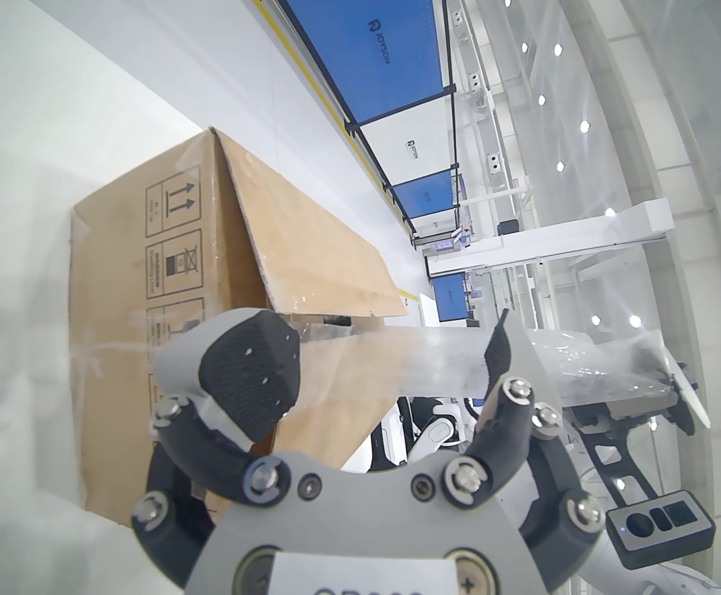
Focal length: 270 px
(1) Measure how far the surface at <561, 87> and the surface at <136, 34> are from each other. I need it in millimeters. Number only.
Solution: 9618
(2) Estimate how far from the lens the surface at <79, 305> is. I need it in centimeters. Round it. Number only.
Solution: 18
